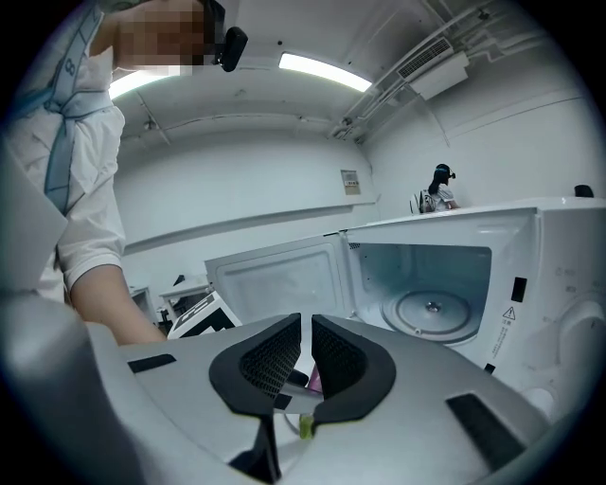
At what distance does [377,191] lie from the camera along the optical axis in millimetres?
2865

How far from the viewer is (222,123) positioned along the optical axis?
1703 millimetres

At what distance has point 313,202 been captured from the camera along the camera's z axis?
8.061 feet

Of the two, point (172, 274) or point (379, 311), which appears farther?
point (172, 274)

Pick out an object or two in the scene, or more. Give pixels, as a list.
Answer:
- glass turntable (432,312)

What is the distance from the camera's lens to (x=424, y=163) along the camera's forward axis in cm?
178.6

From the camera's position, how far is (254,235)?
2.216 metres

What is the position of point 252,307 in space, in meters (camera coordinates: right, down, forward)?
(-0.126, 0.156, 0.325)

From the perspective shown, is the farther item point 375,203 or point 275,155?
point 375,203

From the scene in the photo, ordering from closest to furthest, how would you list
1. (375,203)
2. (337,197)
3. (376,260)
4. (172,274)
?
(376,260), (172,274), (337,197), (375,203)

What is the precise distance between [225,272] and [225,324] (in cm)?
23.3

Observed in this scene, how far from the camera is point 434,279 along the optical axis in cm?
33.3

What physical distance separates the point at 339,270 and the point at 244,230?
82.72 inches

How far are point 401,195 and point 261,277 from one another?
3.025 meters

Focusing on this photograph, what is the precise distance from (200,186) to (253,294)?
7.711ft

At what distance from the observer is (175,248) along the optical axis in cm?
180.8

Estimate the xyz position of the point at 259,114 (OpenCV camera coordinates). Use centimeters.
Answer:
(-66.1, -197.0, 167.3)

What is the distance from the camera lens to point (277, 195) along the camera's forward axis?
7.382 ft
